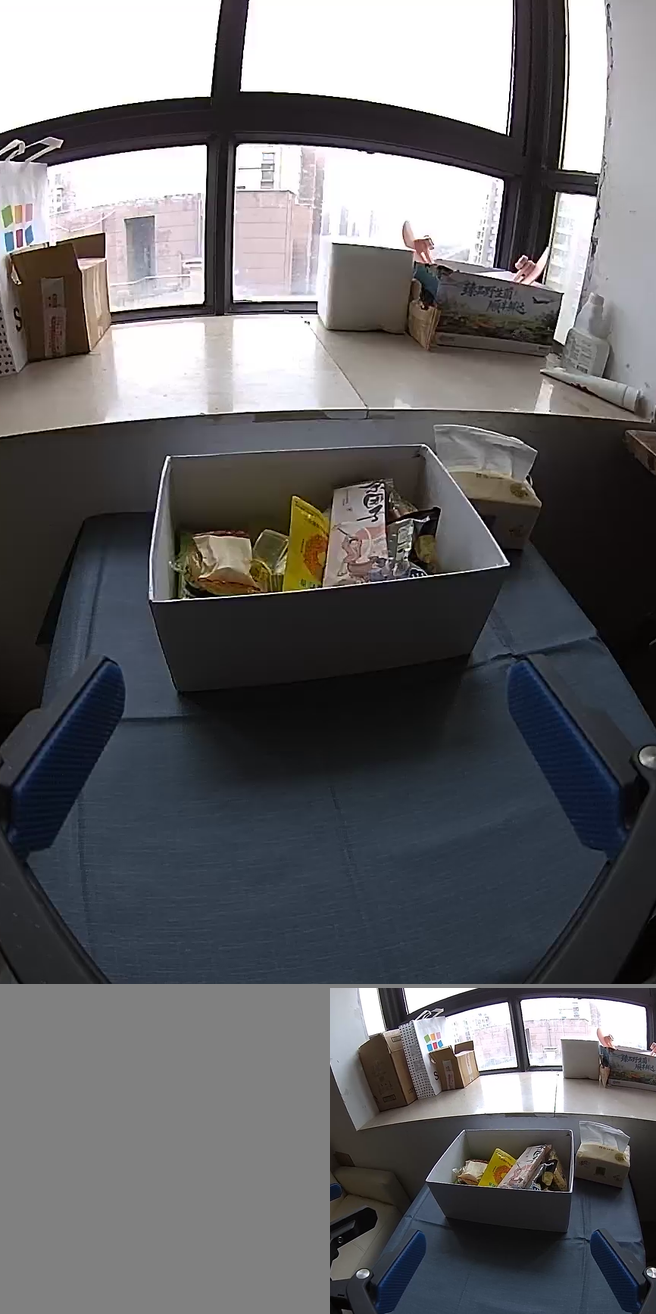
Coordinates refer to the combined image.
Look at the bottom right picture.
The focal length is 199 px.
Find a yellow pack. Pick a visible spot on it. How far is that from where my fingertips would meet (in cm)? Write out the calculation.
Where the fingertips would meet: pixel (507, 1229), depth ≈ 12.9 cm
Yellow pack: pixel (498, 1168), depth ≈ 42.7 cm
Forward = object depth − fingertip depth = 42.7 − 12.9 = 29.8 cm
Right of the fingertips ≈ -1.7 cm
Down from the fingertips ≈ -5.0 cm
Distance = √(forward² + right² + down²) = √(29.8² + (-1.7)² + (-5.0)²) = 30.3 cm
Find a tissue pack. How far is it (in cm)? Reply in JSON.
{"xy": [602, 1161], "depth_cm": 42.0}
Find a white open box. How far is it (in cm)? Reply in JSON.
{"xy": [506, 1206], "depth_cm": 36.5}
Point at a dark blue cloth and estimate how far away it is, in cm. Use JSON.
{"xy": [509, 1299], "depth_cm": 29.7}
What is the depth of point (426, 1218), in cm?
46.7
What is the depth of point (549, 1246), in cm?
36.7
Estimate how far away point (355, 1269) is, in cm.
61.2
